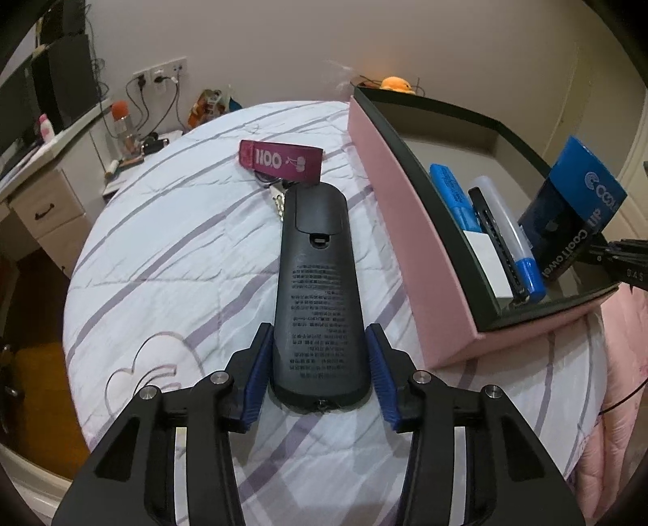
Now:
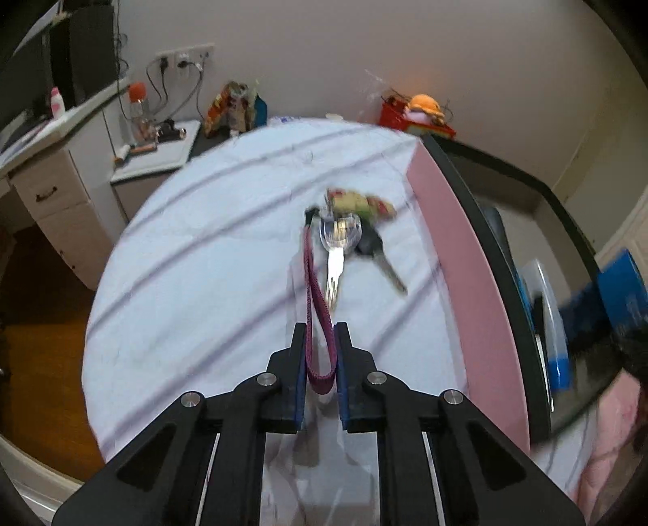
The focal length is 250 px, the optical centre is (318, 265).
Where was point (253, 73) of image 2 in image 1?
[226, 78]
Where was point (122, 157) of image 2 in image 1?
[112, 171]
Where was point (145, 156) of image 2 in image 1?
[133, 168]
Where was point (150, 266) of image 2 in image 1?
[121, 218]
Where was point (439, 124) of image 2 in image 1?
hidden
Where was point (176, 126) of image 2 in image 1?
[160, 137]
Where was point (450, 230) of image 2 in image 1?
[373, 155]
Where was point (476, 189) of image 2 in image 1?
[421, 133]
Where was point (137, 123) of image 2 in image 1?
[123, 139]
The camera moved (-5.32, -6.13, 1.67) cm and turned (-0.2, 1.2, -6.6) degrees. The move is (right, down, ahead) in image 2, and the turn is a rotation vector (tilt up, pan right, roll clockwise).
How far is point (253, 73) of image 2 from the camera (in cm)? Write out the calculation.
Same point in image 1: (226, 78)
Lens distortion: too large to triangulate
Depth by eye ~ 76.8 cm
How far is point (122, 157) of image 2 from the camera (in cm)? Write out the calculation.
Same point in image 1: (112, 171)
Lens distortion: too large to triangulate
Depth by eye ~ 62.8 cm
